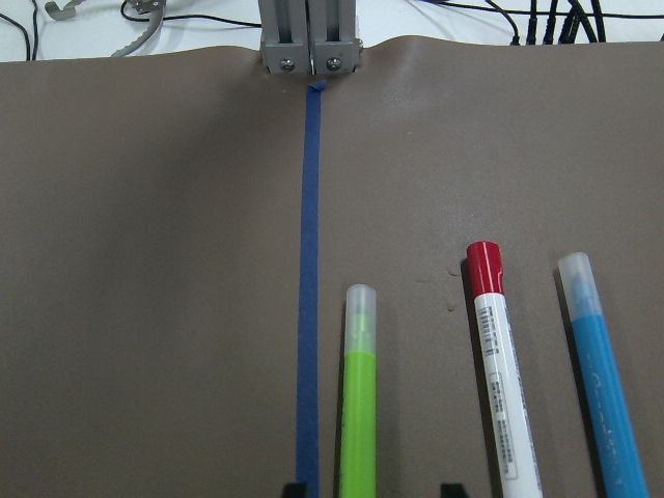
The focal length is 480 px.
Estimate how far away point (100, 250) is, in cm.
27.7
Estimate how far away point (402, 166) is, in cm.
30.3
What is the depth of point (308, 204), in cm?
28.9
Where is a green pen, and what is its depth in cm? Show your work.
Pixel: (358, 415)
Edges: (343, 391), (376, 391)
Apparent span = 376 - 343 = 33 px
Real span ≈ 1.5 cm
Depth = focal length × real span / apparent span = 480 × 1.5 / 33 = 21.8 cm
